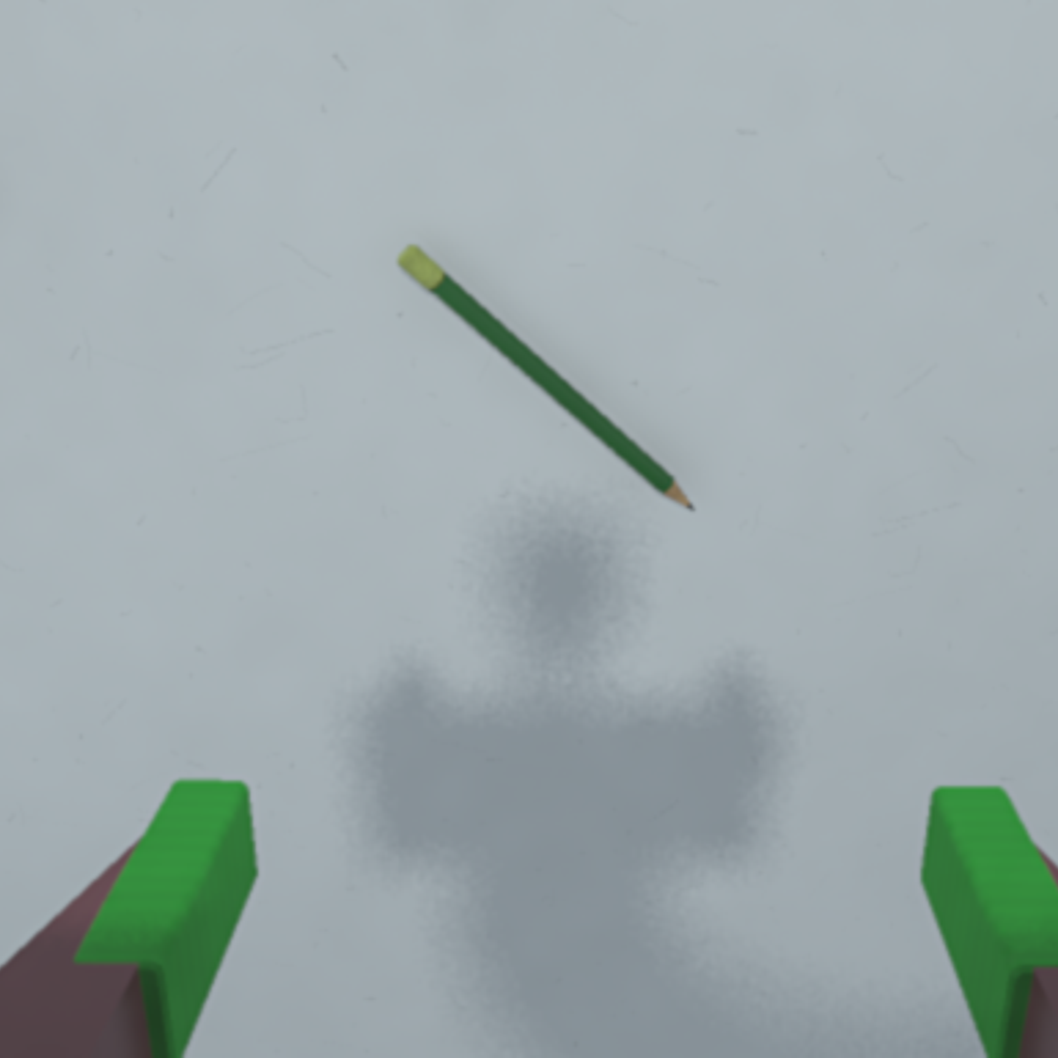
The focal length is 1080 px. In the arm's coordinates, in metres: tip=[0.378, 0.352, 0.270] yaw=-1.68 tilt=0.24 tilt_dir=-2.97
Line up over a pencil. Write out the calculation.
Pencil: at (537, 369)
Spot straight below the gripper: (553, 227)
Gap right in the image ≈ -0.005 m
Gap up in the image ≈ -0.043 m
Image right, in the arm's axes = (cos(yaw), sin(yaw)) = (cos(-1.68), sin(-1.68)) = (-0.109, -0.994)
Image up, in the arm's axes = (-sin(yaw), cos(yaw)) = (0.994, -0.109)
Move = gap right × image right + gap up × image up = -0.005 × (-0.109, -0.994) + (-0.043) × (0.994, -0.109) = (-0.042, 0.010) m
New position = tip + move = (0.378, 0.352) + (-0.042, 0.010) = (0.336, 0.362) m
Distance to move = √((-0.042)² + 0.010²) = 0.043 m
Lined up before moving (within 0.02 m)? 0.043 ≥ 0.02, so no
